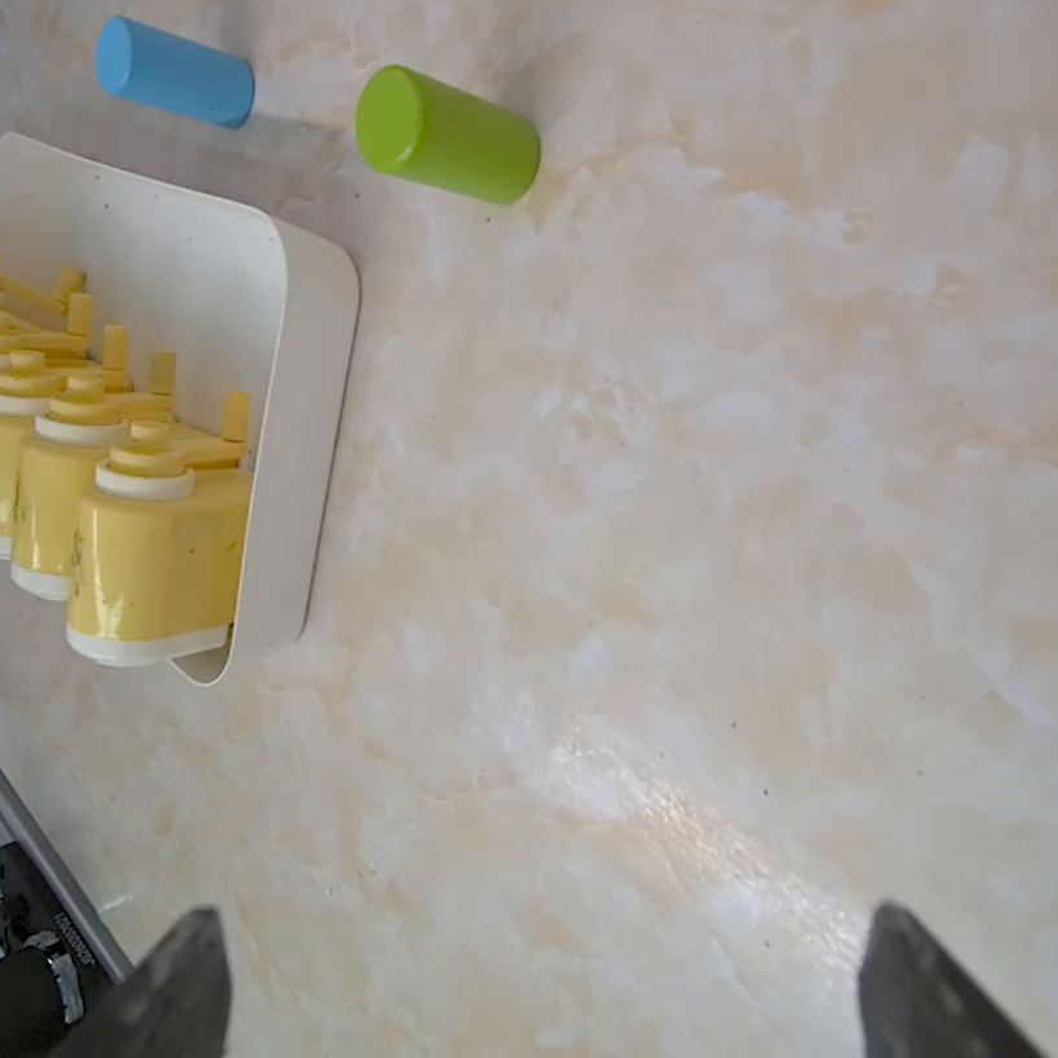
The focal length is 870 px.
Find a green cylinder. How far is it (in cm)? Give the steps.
Position in the image: (445, 139)
Endpoints: (357, 105), (534, 176)
Apparent size = √((534 − 357)² + (176 − 105)²) = 191 px
Actual size ≈ 6.0 cm
Distance = focal length × actual size / apparent size = 870 × 6.0 / 191 = 27.3 cm
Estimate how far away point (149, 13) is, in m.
0.44
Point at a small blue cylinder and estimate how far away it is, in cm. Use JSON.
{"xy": [159, 69], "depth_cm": 35.7}
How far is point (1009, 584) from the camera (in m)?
0.22
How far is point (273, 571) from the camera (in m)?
0.36
